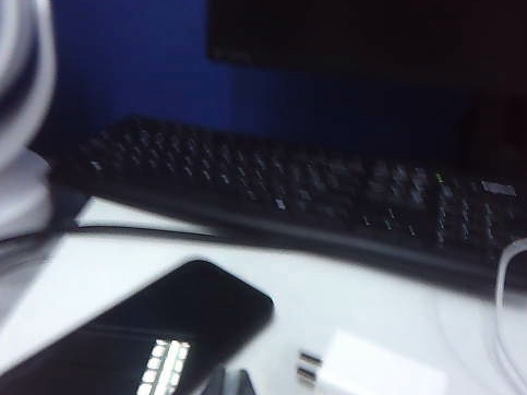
[request] If the image centre were the origin and the x-axis pointed left, would the black phone's x value be negative or positive?
a. positive
b. negative
[reply] a. positive
[request] If this photo were flipped top-to-bottom, on which side would the black phone appear, left or right?
a. right
b. left
[reply] b. left
[request] If the robot shifts sideways to the camera's right, does it go toward or away from the black keyboard at x=429, y=223?
a. away from
b. toward
[reply] b. toward
[request] After a pan to centre the black keyboard at x=429, y=223 that goes twice as far as needed, on which side of centre does the black keyboard at x=429, y=223 end up, right or left?
a. left
b. right
[reply] a. left
